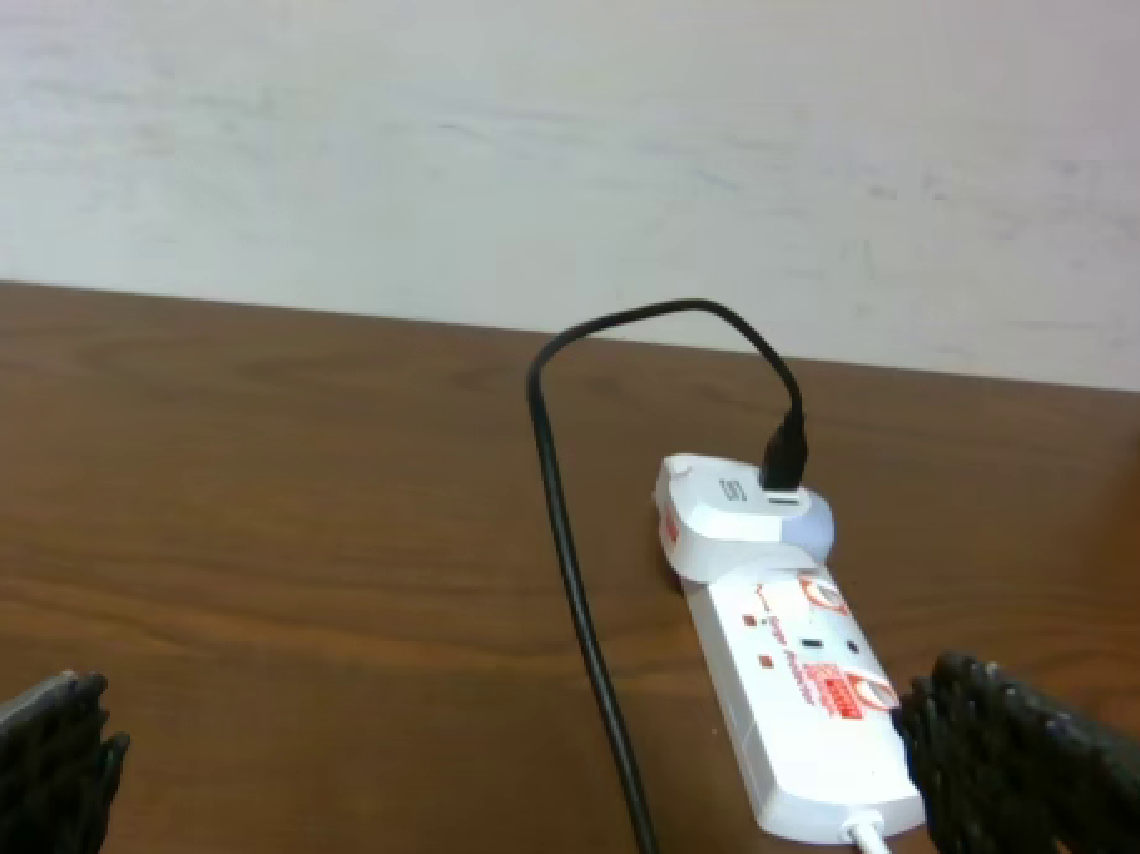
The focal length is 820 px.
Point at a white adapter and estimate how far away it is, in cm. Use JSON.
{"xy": [805, 689], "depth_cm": 30.1}
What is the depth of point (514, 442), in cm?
47.5
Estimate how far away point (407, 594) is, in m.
0.36
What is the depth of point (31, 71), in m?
0.53
